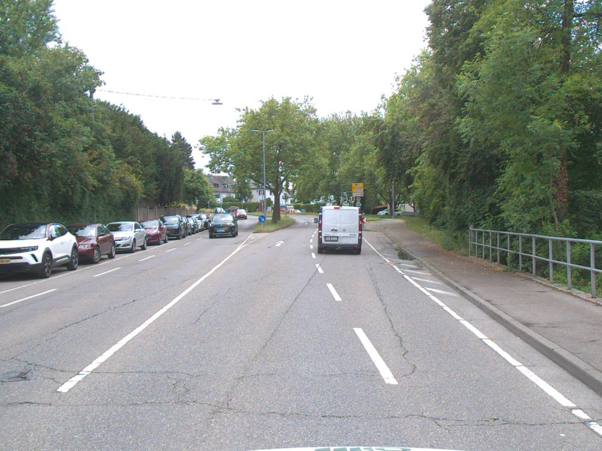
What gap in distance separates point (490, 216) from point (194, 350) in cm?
1519

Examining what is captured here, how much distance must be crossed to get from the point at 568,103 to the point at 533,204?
112 inches

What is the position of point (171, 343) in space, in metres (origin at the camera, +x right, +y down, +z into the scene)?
(-1.63, 1.41, 7.76)

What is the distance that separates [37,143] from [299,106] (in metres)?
47.2

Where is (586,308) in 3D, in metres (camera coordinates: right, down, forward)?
(4.58, 1.28, 9.57)

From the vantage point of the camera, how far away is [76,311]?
1051cm

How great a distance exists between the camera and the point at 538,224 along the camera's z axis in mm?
15817

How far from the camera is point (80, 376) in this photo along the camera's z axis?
6.19 meters

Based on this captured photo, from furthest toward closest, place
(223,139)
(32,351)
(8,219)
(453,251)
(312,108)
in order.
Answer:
(312,108)
(223,139)
(453,251)
(8,219)
(32,351)

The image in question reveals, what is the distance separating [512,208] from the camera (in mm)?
17013

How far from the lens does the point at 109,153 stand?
32677 millimetres

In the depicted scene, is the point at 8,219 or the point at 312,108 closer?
the point at 8,219

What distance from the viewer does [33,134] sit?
22.2m

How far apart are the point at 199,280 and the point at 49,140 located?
12020 mm

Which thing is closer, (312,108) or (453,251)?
(453,251)

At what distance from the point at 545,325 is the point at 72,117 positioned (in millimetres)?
24763

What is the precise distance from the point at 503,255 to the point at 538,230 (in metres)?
4.45

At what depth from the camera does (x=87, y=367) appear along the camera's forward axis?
650cm

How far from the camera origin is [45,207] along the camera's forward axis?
1072 inches

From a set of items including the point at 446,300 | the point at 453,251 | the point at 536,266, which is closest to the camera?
the point at 446,300

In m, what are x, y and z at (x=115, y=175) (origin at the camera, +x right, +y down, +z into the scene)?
(-10.49, -2.68, 35.05)

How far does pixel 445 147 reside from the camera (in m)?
23.0

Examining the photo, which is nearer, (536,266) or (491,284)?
(491,284)
